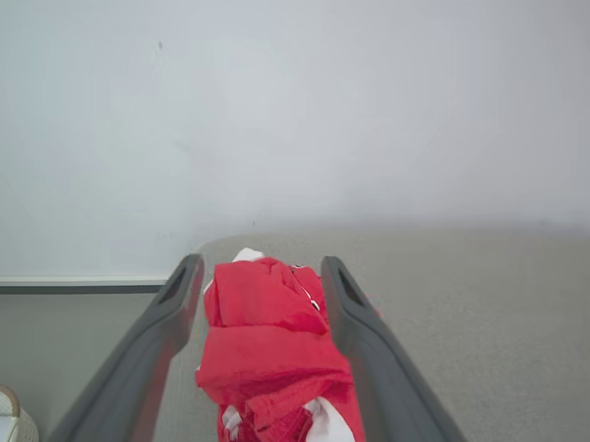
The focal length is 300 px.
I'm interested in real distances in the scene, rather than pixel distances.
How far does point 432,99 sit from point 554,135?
264 millimetres

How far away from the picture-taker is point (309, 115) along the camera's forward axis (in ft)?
1.702

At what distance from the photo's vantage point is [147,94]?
469 millimetres

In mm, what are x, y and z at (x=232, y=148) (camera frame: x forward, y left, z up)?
(539, 112, 127)

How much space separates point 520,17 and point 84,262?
0.933 m

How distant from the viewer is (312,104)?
0.508 meters

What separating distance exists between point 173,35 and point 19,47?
0.225 meters

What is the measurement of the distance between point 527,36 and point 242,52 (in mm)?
423

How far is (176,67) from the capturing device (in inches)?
17.78

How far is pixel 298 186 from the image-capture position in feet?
1.974

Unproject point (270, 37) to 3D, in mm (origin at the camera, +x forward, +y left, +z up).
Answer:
(442, 37, 258)

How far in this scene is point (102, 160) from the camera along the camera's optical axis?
0.525 metres

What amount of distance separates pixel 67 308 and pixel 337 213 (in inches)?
26.01

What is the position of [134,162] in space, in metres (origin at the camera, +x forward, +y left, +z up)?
(0.535, 0.293, 0.107)

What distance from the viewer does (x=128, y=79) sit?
451mm

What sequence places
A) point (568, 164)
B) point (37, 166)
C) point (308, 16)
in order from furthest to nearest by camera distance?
point (568, 164) → point (37, 166) → point (308, 16)

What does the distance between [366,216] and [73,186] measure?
1.933 feet

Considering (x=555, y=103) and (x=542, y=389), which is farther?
(x=555, y=103)

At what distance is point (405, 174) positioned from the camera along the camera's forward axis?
607mm

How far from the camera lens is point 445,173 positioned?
61.4 centimetres

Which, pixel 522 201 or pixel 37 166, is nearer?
pixel 37 166

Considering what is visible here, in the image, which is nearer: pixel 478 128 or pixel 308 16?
pixel 308 16

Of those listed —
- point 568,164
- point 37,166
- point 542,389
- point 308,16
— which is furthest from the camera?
point 568,164
